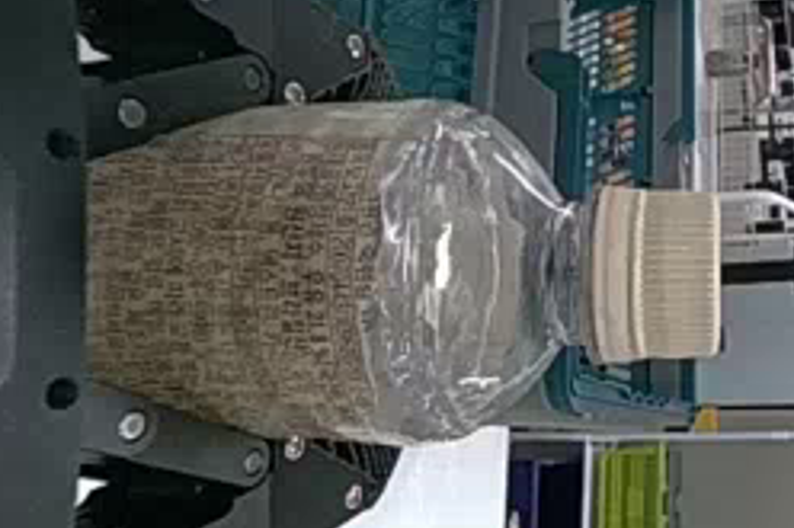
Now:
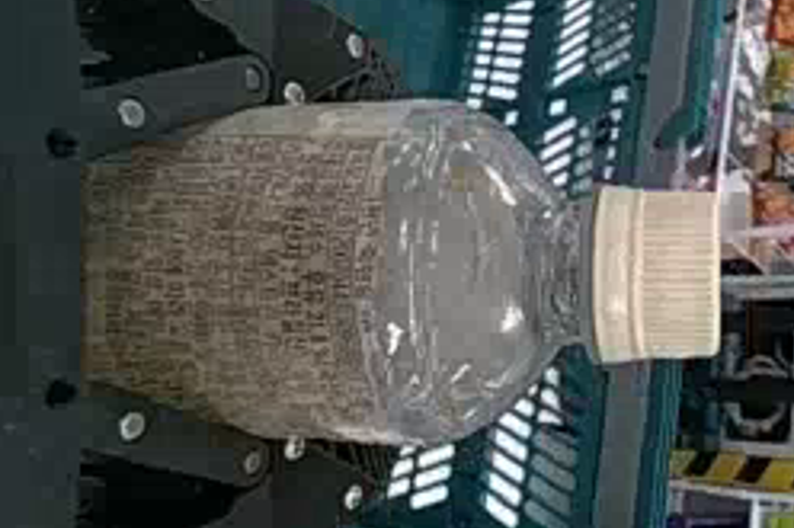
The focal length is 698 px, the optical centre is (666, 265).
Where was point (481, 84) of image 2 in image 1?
hidden
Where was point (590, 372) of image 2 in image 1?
hidden
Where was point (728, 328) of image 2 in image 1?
hidden
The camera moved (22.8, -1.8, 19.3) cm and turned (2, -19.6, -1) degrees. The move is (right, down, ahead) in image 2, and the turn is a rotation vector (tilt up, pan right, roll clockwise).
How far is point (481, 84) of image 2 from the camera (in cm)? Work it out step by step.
Same point in image 1: hidden, so can't triangulate
Estimated depth ≈ 53.9 cm
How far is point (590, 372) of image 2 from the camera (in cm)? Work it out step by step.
Same point in image 1: hidden, so can't triangulate
Estimated depth ≈ 40.4 cm
